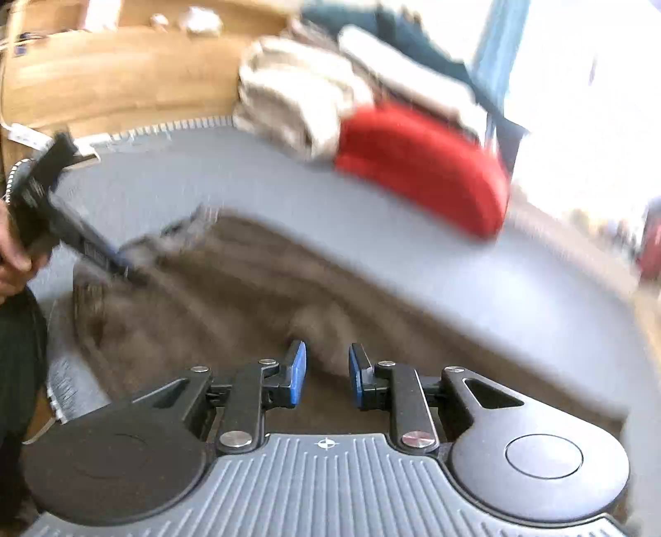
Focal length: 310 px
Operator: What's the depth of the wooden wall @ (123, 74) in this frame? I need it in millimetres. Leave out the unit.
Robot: 711
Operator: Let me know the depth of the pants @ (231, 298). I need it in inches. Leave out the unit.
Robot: 15.6
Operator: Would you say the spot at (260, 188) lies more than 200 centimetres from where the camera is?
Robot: no
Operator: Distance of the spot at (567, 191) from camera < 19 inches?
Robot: no
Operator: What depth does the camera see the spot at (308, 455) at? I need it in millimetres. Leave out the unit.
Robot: 55
